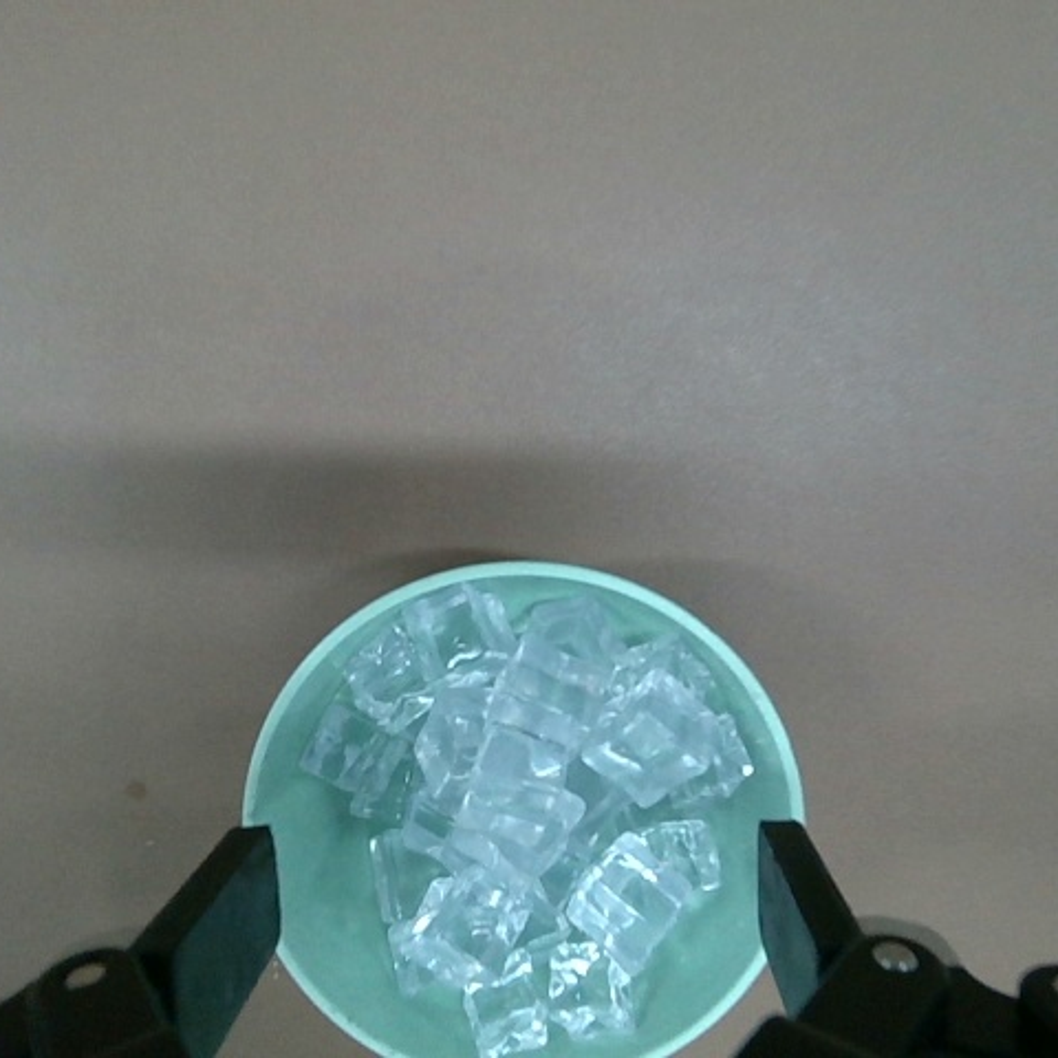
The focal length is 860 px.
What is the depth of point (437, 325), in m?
0.24
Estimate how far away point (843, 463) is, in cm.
24.6
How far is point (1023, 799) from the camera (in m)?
0.26
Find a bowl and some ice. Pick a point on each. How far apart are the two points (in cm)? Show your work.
Bowl: pixel (704, 968), depth ~ 21.6 cm
Ice: pixel (591, 990), depth ~ 22.0 cm
Offset across the image ~ 3.0 cm
Depth offset = 22.0 - 21.6 = 0.4 cm
Straight-line distance = sqrt(offset across the image**2 + depth offset**2) = sqrt(3.0**2 + 0.4**2) = 3.0 cm
